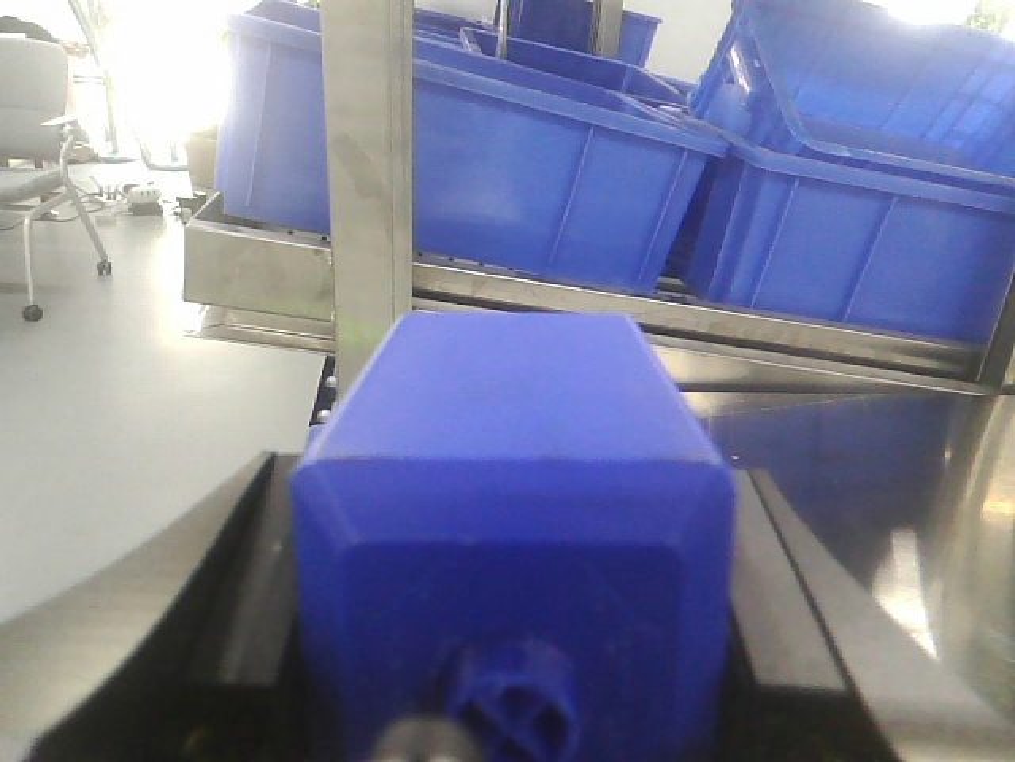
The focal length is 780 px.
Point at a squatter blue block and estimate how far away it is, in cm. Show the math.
Position in the image: (513, 492)
Opposite edges: (297, 537), (730, 537)
Apparent size = 730 − 297 = 433 px
Actual size ≈ 4.2 cm
Depth = focal length × actual size / apparent size = 780 × 4.2 / 433 = 7.6 cm
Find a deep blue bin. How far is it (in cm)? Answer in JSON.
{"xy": [614, 75], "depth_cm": 100.5}
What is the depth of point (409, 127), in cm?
57.7
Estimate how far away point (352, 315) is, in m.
0.624
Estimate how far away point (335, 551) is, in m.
0.074
